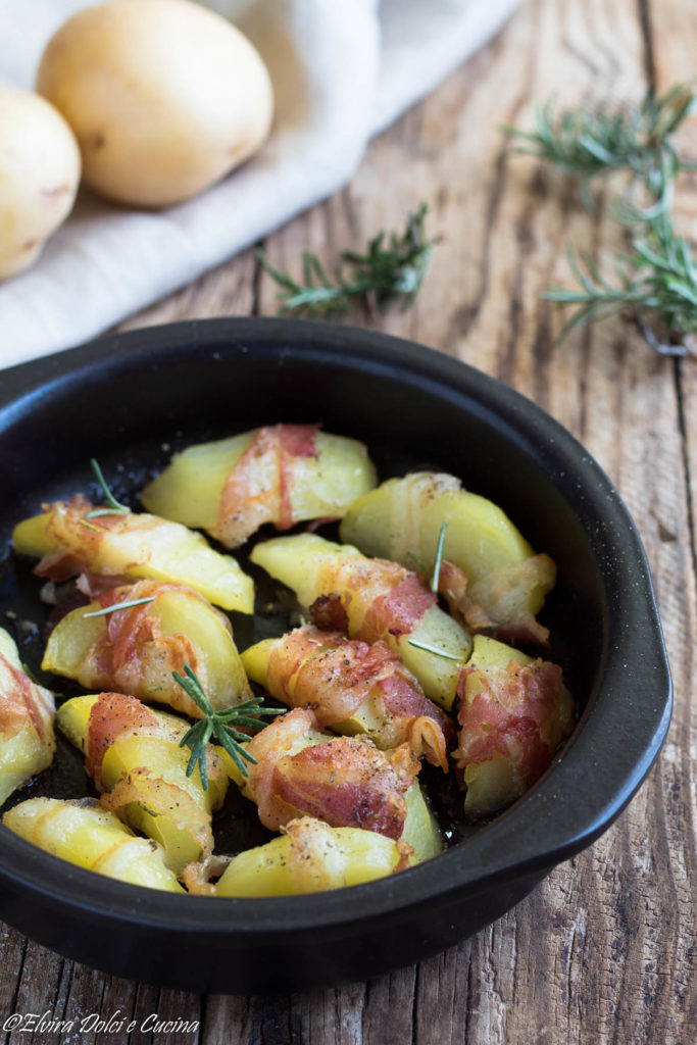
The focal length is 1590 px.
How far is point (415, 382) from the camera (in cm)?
48.2
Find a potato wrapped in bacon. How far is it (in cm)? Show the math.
Location: (128, 552)
Endpoints: (14, 527), (251, 581)
Apparent size = √((251 − 14)² + (581 − 527)²) = 243 px
Real size ≈ 7.0 cm
Distance from the camera = focal length × real size ÷ apparent size = 1590 × 7.0 ÷ 243 = 45.8 cm
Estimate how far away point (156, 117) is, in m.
0.545
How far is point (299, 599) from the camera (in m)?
0.459
